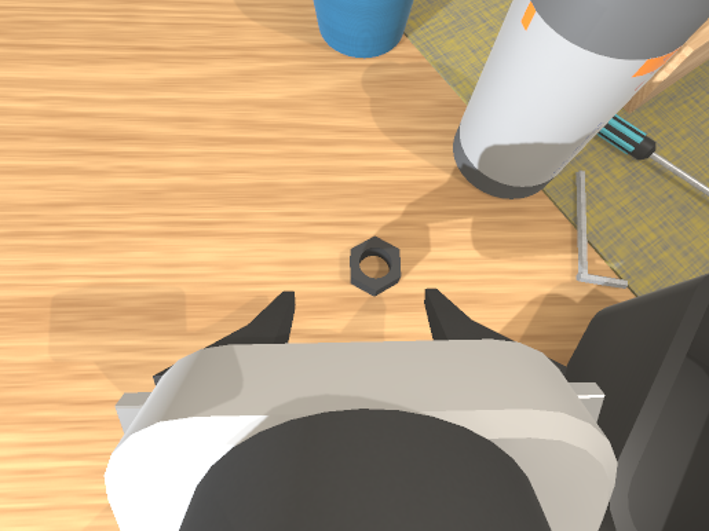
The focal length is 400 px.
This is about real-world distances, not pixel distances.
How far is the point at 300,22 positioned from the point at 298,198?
132mm

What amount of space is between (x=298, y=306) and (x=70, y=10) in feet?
0.828

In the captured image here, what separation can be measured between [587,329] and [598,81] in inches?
4.95

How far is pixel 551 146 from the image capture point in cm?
18.3

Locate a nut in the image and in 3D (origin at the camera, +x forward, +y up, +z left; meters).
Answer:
(377, 251), at (0.214, 0.008, -0.012)

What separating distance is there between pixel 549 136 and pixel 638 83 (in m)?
0.036

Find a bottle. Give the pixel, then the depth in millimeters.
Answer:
(587,43), 133 millimeters

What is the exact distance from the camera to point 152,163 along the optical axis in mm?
235

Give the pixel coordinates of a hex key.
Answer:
[583, 242]

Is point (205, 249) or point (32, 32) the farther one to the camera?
point (32, 32)

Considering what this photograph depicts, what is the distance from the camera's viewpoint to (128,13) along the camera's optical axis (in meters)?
0.269

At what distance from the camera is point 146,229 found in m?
0.223

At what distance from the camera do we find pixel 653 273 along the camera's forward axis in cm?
22.1

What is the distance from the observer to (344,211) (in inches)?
9.03

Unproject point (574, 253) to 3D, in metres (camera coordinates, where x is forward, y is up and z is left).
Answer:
(0.225, 0.007, -0.125)

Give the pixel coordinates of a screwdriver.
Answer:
[644, 150]

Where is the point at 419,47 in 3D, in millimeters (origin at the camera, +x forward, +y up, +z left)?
(265, 145, -43)

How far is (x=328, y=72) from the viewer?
259 millimetres

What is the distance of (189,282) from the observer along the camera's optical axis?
0.214 m

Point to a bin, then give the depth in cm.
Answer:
(706, 432), 19.5 cm
